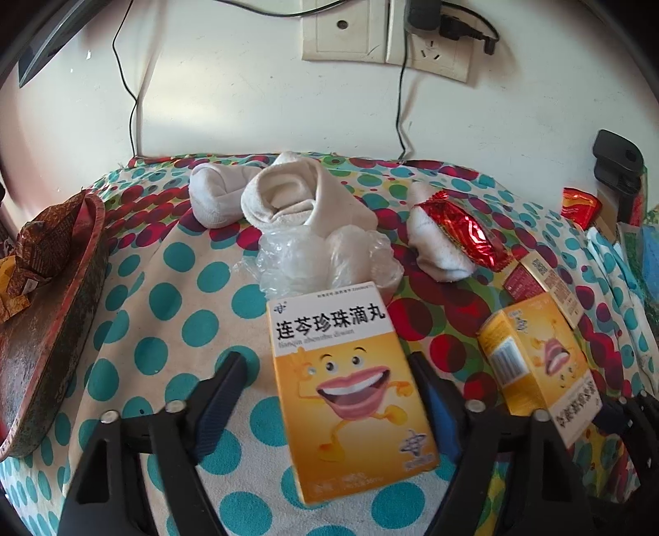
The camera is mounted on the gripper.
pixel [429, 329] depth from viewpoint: 0.134 metres
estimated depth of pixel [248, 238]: 0.179 metres
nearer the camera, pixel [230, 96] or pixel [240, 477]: pixel [240, 477]
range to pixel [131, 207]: 0.220 metres
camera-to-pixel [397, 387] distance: 0.085 metres
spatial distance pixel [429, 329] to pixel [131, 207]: 0.319 metres
